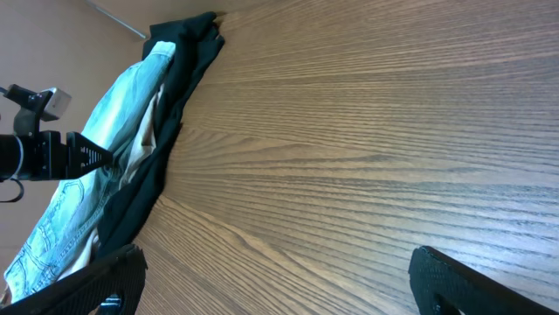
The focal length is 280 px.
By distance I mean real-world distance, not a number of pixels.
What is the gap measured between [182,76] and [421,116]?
42.2cm

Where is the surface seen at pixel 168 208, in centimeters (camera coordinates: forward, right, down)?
(44.9, -17.3, 8.3)

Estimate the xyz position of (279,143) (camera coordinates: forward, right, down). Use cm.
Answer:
(36.0, 0.4, -1.7)

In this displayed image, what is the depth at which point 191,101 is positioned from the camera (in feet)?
1.739

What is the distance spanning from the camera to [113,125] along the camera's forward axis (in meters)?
0.537

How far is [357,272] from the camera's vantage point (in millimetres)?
249

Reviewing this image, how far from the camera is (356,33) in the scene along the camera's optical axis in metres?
0.352

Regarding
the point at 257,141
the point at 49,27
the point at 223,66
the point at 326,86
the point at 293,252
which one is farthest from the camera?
the point at 49,27

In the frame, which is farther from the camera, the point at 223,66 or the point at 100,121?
the point at 100,121

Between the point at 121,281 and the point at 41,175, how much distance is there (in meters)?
0.392

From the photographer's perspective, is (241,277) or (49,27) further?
(49,27)

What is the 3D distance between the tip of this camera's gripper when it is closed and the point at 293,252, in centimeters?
21.0

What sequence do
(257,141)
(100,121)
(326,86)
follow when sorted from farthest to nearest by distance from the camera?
(100,121) > (257,141) > (326,86)

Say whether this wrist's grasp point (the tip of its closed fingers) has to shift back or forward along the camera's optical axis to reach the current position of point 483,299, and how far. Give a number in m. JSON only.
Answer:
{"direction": "back", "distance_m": 0.032}

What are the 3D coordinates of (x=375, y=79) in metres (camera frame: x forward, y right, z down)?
(0.313, 0.108, -0.085)

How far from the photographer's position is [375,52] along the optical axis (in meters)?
0.325

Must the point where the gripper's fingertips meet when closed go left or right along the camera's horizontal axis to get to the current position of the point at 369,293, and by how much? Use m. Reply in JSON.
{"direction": "right", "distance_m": 0.078}

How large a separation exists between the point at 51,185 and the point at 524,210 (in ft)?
2.944

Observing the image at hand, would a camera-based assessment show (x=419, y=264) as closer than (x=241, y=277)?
Yes

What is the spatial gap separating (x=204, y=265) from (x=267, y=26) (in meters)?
0.381

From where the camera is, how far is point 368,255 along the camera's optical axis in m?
0.249

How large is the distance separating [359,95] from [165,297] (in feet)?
1.178

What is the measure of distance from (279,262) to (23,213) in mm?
715

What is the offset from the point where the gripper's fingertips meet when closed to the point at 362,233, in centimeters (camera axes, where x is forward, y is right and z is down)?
(16.5, 7.9, 3.6)

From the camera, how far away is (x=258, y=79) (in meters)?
0.434

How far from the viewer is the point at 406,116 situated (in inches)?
10.82

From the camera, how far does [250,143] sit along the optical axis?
39.3cm
